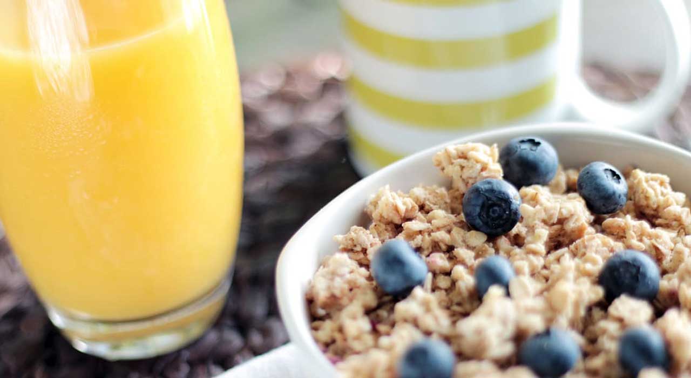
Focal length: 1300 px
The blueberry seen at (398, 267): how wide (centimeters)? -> A gripper closing on the blueberry seen at (398, 267) needs an opening of about 1.3 cm.
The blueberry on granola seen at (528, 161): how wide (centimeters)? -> A gripper closing on the blueberry on granola seen at (528, 161) needs an opening of about 1.6 cm.
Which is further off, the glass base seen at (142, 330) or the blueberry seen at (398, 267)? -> Of the glass base seen at (142, 330) and the blueberry seen at (398, 267), the one with the larger depth is the glass base.
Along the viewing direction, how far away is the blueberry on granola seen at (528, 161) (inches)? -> Along the camera's viewing axis, the blueberry on granola seen at (528, 161) is 13.7 in out.
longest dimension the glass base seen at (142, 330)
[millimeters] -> The maximum extent of the glass base seen at (142, 330) is roughly 47 mm.
